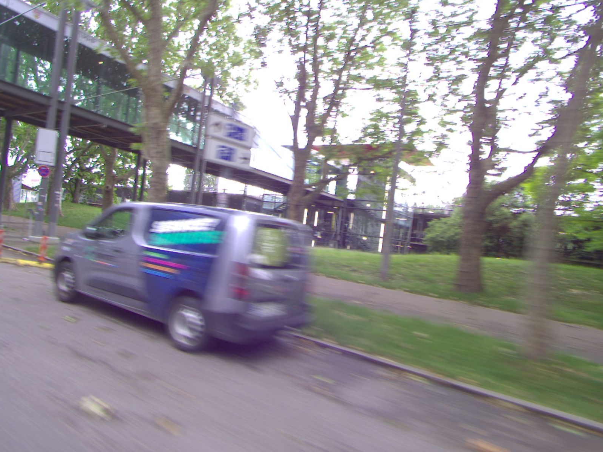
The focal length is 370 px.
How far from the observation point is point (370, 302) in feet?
32.0

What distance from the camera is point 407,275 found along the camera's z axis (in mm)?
15206

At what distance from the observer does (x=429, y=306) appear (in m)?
9.99

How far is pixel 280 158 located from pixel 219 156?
17512 millimetres

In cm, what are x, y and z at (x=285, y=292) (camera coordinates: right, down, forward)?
(-21, 82, 478)

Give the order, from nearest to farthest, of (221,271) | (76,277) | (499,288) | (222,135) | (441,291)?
1. (221,271)
2. (76,277)
3. (222,135)
4. (441,291)
5. (499,288)

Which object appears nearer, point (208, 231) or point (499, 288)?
point (208, 231)

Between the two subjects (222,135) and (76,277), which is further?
(222,135)

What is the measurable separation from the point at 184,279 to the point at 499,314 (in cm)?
884

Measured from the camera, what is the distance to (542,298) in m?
5.36

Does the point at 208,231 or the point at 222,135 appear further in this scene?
the point at 222,135

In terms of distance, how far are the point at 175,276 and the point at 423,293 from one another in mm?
9127

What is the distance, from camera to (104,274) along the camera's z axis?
5.52 metres

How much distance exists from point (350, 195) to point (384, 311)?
36.5 feet

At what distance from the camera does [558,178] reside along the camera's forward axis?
5.07 metres

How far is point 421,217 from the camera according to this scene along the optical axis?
38175 mm

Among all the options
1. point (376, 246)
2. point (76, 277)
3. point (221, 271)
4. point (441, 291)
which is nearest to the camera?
point (221, 271)

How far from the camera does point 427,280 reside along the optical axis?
14.5 metres

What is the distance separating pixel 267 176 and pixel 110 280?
63.6ft

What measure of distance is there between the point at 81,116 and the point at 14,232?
666cm

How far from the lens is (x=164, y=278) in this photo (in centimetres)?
483

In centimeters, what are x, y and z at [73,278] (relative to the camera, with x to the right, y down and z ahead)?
(-366, 82, 599)

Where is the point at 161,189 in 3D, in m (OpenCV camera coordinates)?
(-3.80, -0.95, 10.16)
